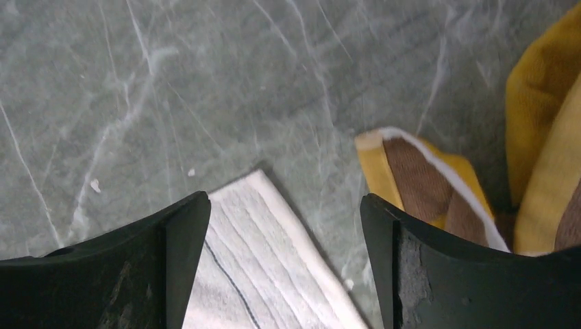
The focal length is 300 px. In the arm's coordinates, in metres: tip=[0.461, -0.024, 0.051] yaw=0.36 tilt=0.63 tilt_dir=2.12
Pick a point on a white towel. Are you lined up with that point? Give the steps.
White towel: at (267, 286)
Spot straight below the gripper: (296, 175)
Offset right in the image ≈ -0.022 m
Offset up in the image ≈ -0.087 m
Image right, in the arm's axes = (cos(yaw), sin(yaw)) = (cos(0.36), sin(0.36)) = (0.936, 0.352)
Image up, in the arm's axes = (-sin(yaw), cos(yaw)) = (-0.352, 0.936)
Move = offset right × image right + offset up × image up = -0.022 × (0.936, 0.352) + (-0.087) × (-0.352, 0.936) = (0.010, -0.089) m
Target = tip + move = (0.461, -0.024) + (0.010, -0.089) = (0.471, -0.113) m
Distance to move = √(0.010² + (-0.089)²) = 0.090 m
Lined up (within 0.02 m)? 0.090 ≥ 0.02, so no
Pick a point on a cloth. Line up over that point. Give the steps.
Cloth: at (422, 178)
Spot straight below the gripper: (296, 175)
Offset right in the image ≈ 0.076 m
Offset up in the image ≈ 0.002 m
Image right, in the arm's axes = (cos(yaw), sin(yaw)) = (cos(0.36), sin(0.36)) = (0.936, 0.352)
Image up, in the arm's axes = (-sin(yaw), cos(yaw)) = (-0.352, 0.936)
Move = offset right × image right + offset up × image up = 0.076 × (0.936, 0.352) + 0.002 × (-0.352, 0.936) = (0.070, 0.029) m
Target = tip + move = (0.461, -0.024) + (0.070, 0.029) = (0.531, 0.005) m
Distance to move = √(0.070² + 0.029²) = 0.076 m
Already lined up (within 0.02 m)? 0.076 ≥ 0.02, so no
